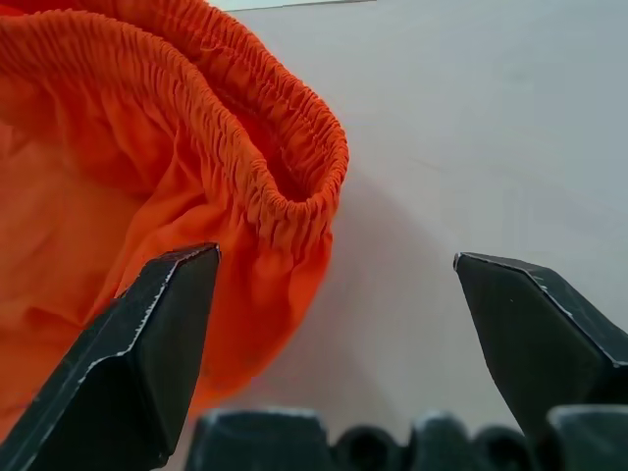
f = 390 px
What depth would a depth sensor at the camera report for pixel column 545, row 350?
A) 0.068 m B) 0.140 m
Answer: A)
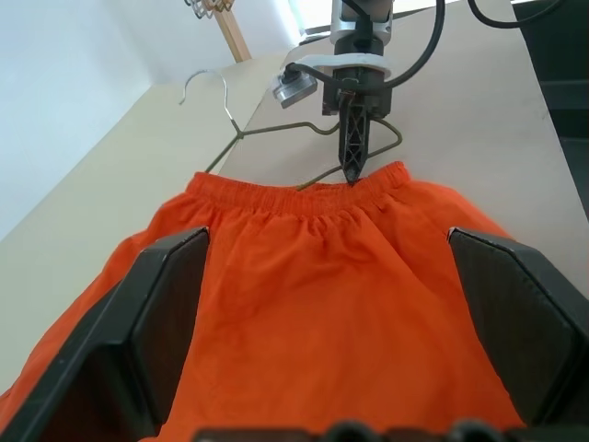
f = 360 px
What depth would a depth sensor at the camera report for pixel column 256, row 110?
A) 0.945 m B) 1.512 m C) 0.591 m D) 0.369 m
Answer: C)
